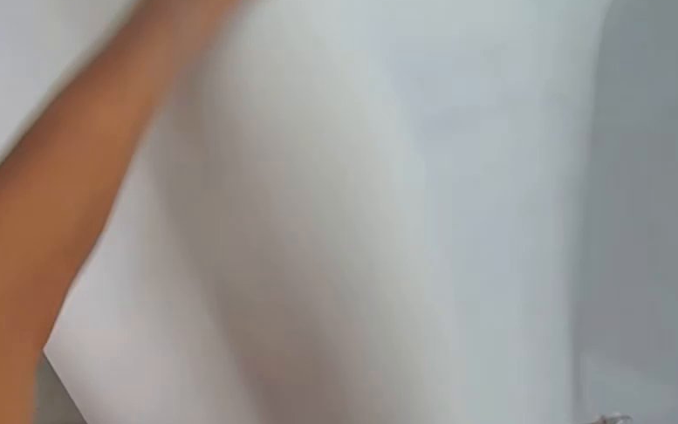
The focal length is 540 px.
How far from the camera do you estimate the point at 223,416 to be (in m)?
0.500

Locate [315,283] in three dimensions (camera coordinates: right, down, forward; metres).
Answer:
(-0.019, 0.058, 0.440)

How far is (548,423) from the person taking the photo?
2.104 ft

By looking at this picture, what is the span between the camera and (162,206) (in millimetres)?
450

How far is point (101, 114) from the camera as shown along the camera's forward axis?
0.280 meters

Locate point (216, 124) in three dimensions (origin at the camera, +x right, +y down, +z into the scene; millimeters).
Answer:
(-93, -69, 411)

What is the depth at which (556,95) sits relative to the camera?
60.9 centimetres

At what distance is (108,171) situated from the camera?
0.287 meters

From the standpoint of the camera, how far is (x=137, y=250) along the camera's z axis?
47.0 centimetres

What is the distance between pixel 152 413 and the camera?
1.698 ft

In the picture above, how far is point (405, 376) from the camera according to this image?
465 mm
